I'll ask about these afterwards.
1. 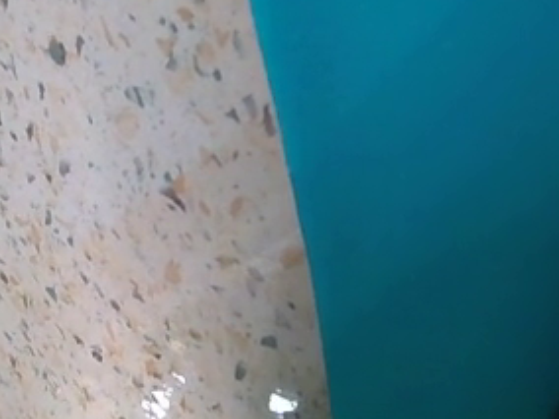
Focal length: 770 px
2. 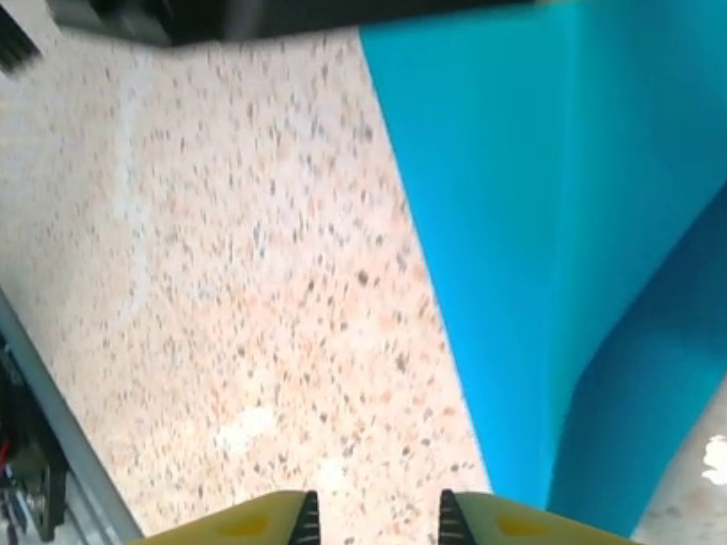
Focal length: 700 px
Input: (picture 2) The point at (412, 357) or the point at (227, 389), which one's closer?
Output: The point at (412, 357).
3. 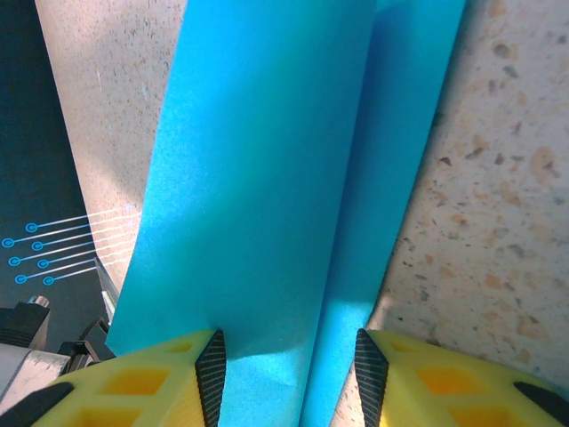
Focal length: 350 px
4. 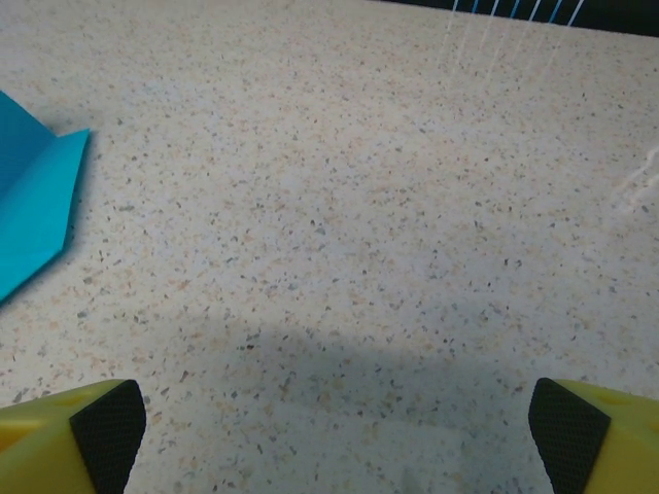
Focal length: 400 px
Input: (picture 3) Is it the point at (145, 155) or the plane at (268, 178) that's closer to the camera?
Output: The plane at (268, 178).
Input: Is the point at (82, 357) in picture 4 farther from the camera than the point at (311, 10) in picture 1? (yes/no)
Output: Yes.
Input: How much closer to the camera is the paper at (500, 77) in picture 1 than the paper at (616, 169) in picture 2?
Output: 6.5 centimeters.
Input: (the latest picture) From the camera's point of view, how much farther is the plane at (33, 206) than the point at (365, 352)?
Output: 2.6 centimeters.
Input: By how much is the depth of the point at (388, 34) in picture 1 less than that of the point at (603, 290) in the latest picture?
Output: 13.4 centimeters.
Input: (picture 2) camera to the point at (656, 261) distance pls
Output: 11.9 centimeters.
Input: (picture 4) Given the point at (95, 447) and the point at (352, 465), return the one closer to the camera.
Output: The point at (95, 447).
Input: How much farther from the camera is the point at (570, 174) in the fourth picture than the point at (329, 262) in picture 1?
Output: 17.1 centimeters.
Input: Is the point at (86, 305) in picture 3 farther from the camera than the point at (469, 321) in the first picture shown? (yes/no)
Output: Yes.
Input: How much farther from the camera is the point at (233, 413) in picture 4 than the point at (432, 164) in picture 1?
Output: 8.9 centimeters.
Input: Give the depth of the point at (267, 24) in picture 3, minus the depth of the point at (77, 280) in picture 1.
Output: -3.8 centimeters.
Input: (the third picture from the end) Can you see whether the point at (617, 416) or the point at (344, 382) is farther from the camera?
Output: The point at (344, 382).
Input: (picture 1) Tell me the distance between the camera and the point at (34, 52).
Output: 9.8 centimeters.
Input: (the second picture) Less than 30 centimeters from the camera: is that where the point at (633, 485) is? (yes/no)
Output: Yes.
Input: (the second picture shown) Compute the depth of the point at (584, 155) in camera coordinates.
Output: 12.7 centimeters.
